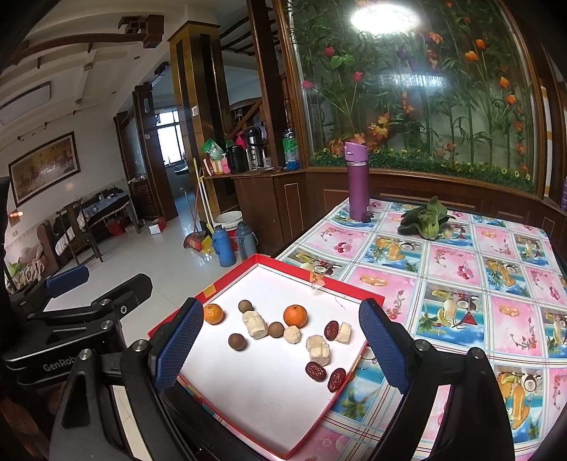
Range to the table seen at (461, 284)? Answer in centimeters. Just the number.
29.0
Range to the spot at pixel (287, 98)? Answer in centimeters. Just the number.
144.9
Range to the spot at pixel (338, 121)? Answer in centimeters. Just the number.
126.0
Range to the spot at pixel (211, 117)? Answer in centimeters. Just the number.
179.1
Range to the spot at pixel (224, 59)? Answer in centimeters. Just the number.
286.7
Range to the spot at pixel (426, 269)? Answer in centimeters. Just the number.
35.1
